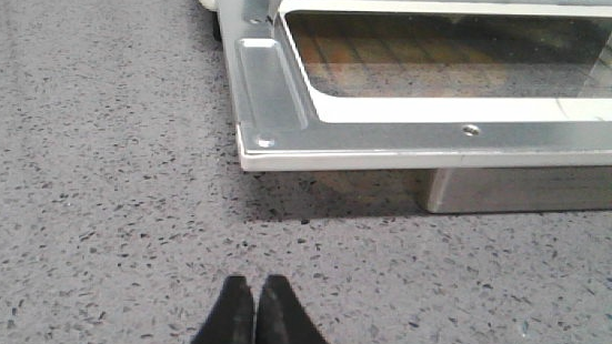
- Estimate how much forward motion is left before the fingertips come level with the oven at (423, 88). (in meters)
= 0.195
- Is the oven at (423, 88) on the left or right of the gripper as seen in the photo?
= right
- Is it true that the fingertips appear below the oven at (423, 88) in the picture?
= yes
